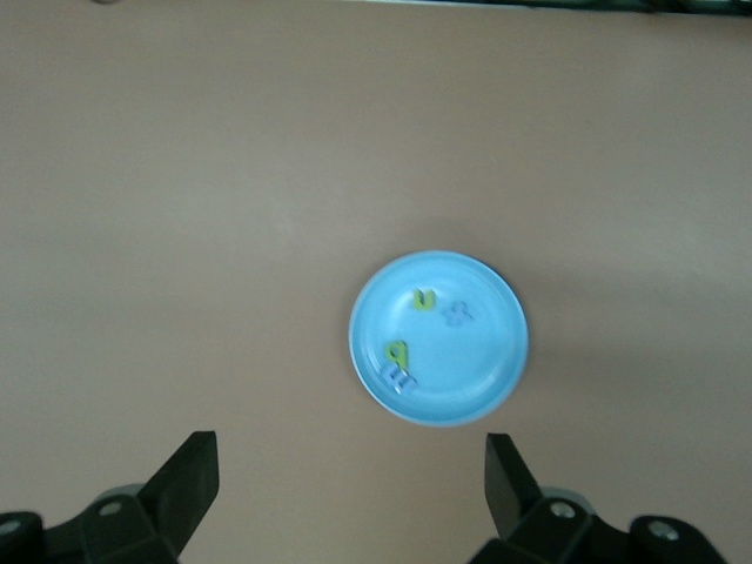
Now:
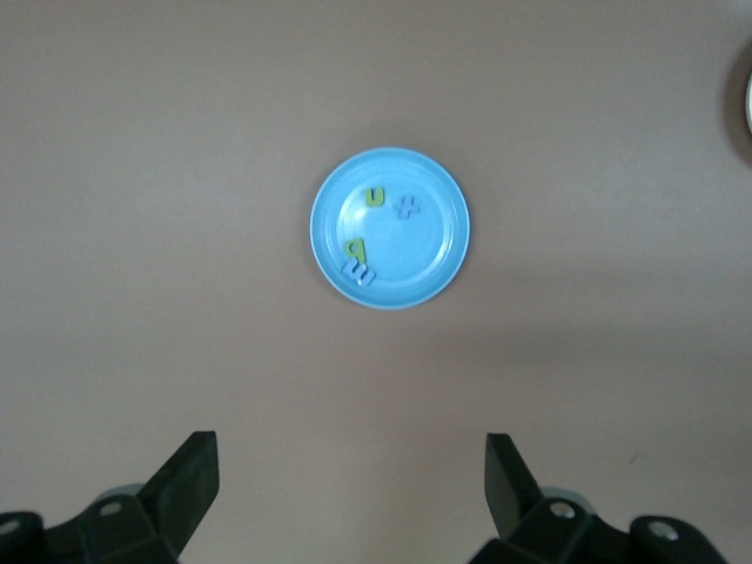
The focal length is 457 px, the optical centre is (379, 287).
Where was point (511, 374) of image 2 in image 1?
hidden
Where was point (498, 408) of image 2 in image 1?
hidden
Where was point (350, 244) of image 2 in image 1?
[392, 347]
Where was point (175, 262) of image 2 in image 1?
[206, 343]
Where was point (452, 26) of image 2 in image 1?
[529, 124]
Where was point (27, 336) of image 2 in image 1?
[52, 399]
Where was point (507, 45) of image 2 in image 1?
[588, 148]
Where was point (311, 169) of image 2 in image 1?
[359, 262]
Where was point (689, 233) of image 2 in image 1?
out of view
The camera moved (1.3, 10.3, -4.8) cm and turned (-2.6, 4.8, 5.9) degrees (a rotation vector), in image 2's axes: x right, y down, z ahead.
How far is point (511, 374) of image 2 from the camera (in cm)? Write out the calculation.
Match in image 1: hidden, so can't triangulate
Estimated depth ~ 61.7 cm
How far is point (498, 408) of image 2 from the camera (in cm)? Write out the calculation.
Match in image 1: hidden, so can't triangulate
Estimated depth ~ 62.4 cm
